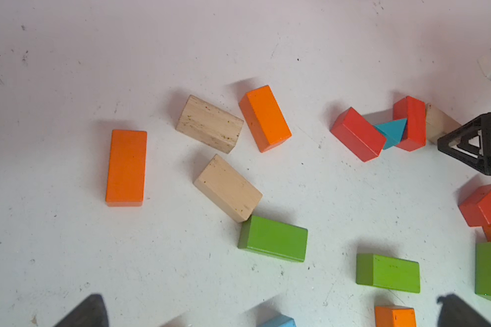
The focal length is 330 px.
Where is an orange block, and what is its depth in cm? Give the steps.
Pixel: (128, 141)
Opposite edges: (109, 167), (145, 170)
Span in pixels = √((145 − 109)² + (170 − 167)²) = 36 px
Real span ≈ 2.9 cm
Distance = focal length × real span / span in pixels = 330 × 2.9 / 36 = 26.6 cm
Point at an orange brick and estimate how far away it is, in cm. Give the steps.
Pixel: (261, 110)
Opposite edges: (251, 91), (277, 145)
Span in pixels = √((277 − 251)² + (145 − 91)²) = 60 px
Real span ≈ 6.2 cm
Distance = focal length × real span / span in pixels = 330 × 6.2 / 60 = 34.1 cm
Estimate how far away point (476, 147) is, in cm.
41.4
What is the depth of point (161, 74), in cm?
35.5
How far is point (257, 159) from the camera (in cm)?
36.3
